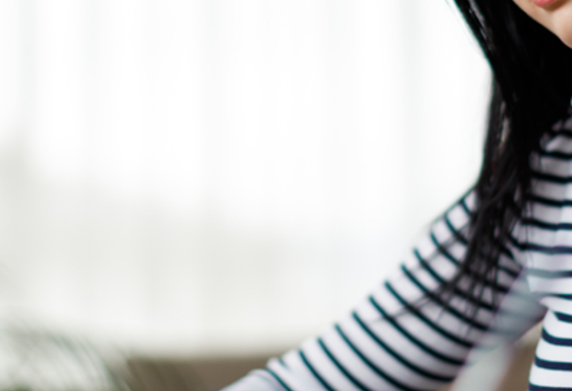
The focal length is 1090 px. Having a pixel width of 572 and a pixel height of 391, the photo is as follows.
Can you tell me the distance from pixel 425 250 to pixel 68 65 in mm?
1819

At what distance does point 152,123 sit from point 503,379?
248cm

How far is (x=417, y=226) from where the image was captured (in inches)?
120

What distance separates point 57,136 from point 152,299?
48cm

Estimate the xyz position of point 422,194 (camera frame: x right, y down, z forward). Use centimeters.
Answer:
(38, 0, 304)

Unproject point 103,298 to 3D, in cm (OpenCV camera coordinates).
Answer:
(-46, 26, 278)

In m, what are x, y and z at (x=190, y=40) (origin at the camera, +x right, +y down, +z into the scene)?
(-0.25, -0.41, 2.87)

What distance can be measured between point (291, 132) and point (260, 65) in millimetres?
198

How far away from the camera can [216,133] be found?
2.86m

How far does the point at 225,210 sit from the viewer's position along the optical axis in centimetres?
288

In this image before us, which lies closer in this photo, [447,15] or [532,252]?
[532,252]

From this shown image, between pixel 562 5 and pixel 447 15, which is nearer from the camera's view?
pixel 562 5

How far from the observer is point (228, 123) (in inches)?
113

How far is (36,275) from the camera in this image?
2.74 metres

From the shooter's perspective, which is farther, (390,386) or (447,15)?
(447,15)

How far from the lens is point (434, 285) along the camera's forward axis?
3.67 feet

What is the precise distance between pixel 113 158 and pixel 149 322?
426 mm

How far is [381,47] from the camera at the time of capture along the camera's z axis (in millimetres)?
3024

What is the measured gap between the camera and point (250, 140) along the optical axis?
114 inches

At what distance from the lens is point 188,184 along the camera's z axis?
9.36 feet

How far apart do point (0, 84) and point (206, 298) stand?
75cm
